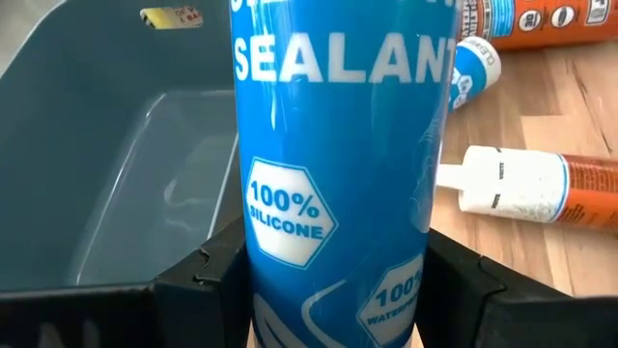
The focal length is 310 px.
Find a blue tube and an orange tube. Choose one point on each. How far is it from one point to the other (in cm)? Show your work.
Blue tube: at (344, 61), depth ≈ 5.3 cm
Orange tube: at (518, 23), depth ≈ 26.3 cm
Offset across the image ≈ 20.3 cm
Depth offset = 26.3 − 5.3 = 21.0 cm
Distance = √(offset across the image² + depth offset²) = √(20.3² + 21.0²) = 29.2 cm
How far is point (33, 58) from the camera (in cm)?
25.0
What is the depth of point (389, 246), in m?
0.065
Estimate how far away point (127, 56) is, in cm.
29.4
